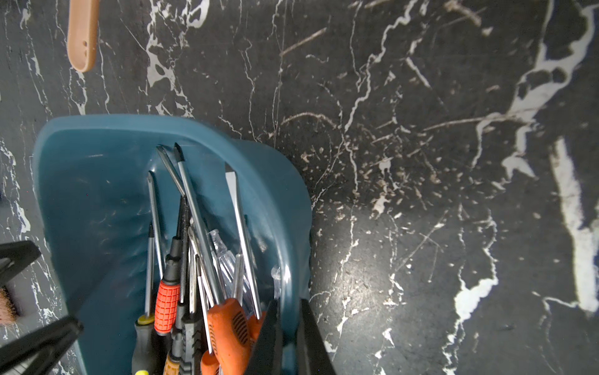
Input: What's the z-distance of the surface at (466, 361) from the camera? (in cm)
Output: 12.5
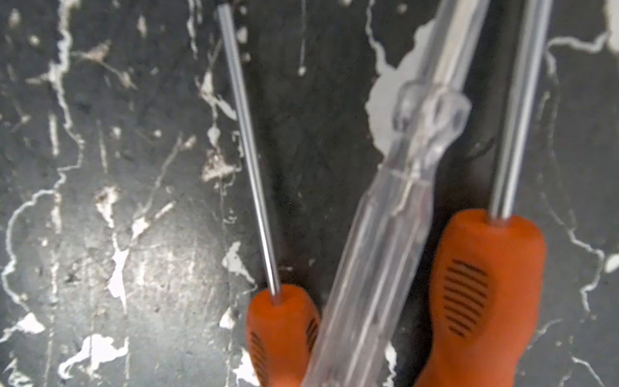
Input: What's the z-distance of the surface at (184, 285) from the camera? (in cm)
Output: 10.0
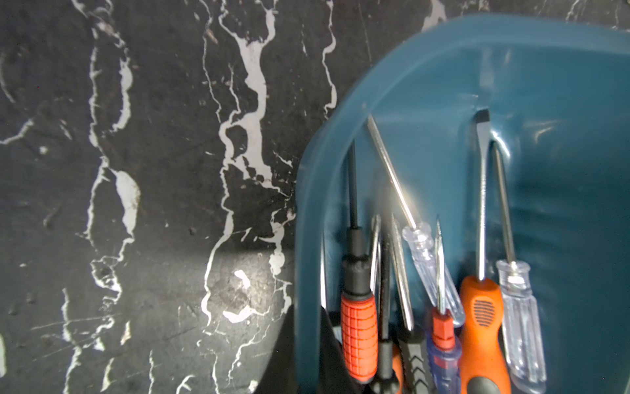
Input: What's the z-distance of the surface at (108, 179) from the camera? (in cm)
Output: 9.6
